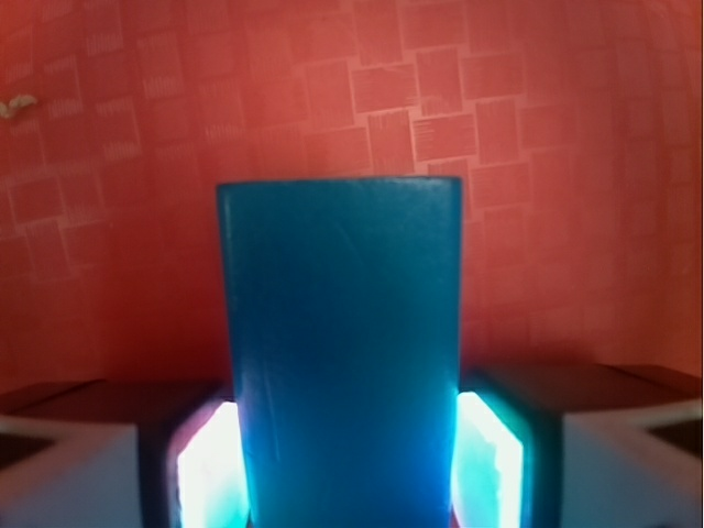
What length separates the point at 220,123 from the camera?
0.061 meters

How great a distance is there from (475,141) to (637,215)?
0.119 feet

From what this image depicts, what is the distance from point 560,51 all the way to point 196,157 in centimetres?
6.7

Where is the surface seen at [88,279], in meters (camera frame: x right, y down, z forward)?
(-0.045, 0.002, 0.064)

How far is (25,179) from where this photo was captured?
0.061 meters

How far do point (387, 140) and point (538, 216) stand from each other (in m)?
0.031

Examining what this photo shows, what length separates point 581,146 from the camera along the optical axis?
0.063 metres

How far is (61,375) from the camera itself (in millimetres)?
68

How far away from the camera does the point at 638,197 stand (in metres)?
0.066

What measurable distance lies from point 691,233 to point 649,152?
2.0 centimetres

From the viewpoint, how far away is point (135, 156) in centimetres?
6.1

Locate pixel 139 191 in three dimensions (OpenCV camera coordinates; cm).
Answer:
(-3.4, -1.3, 6.2)

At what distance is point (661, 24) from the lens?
6.0cm

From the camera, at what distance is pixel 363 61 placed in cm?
6.0

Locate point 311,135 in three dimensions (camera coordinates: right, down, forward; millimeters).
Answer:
(-4, -23, 62)

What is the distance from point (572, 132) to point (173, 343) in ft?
0.273

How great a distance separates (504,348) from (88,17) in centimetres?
9.6

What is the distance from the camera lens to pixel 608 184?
0.065 meters
